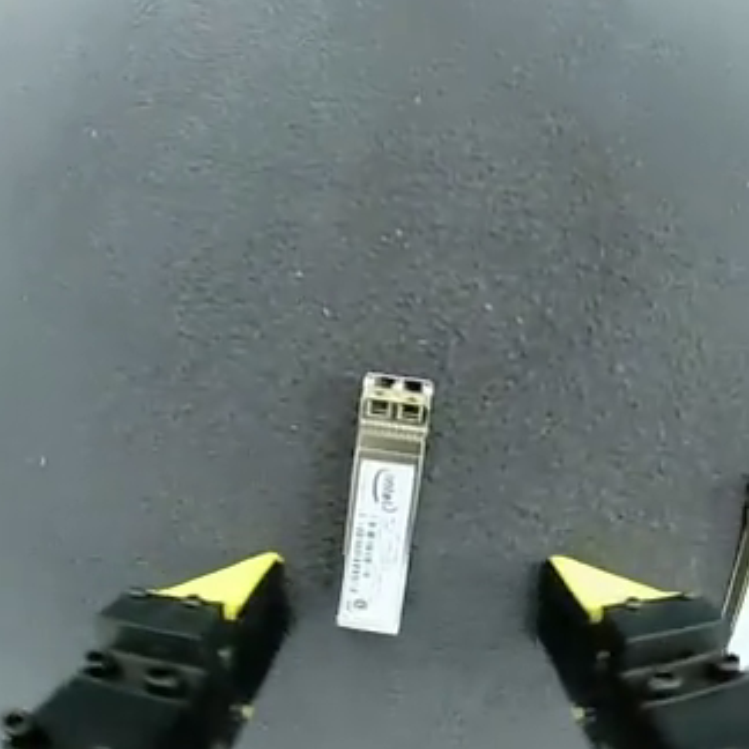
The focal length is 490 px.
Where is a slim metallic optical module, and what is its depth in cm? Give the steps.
Location: (396, 403)
Edge pixels: (350, 500), (415, 507)
Size in the image = sqrt((415 - 350)^2 + (507 - 500)^2) = 65 px
True size: about 1.4 cm
Depth = focal length * true size / size in the image = 490 * 1.4 / 65 = 10.6 cm
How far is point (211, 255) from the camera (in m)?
0.108
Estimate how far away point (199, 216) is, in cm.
10.9
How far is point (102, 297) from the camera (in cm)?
10.9
